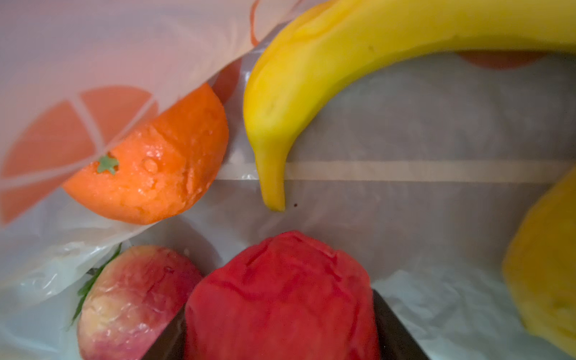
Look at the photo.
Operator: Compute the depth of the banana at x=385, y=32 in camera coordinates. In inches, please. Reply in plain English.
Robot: Looking through the camera, the banana at x=385, y=32 is about 3.3 inches away.
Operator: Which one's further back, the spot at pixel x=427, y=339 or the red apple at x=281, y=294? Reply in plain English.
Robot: Of the spot at pixel x=427, y=339 and the red apple at x=281, y=294, the camera is farther from the spot at pixel x=427, y=339.
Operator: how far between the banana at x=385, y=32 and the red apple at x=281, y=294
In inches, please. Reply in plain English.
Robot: The vector from the banana at x=385, y=32 to the red apple at x=281, y=294 has a length of 3.5 inches.
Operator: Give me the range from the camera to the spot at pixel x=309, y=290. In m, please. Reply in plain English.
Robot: Measured from the camera, the spot at pixel x=309, y=290 is 0.077 metres away.
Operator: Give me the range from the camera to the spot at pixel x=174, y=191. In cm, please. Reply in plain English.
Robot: The z-distance from the camera to the spot at pixel x=174, y=191 is 9.4 centimetres.
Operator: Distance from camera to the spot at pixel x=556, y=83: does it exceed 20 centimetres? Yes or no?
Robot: no
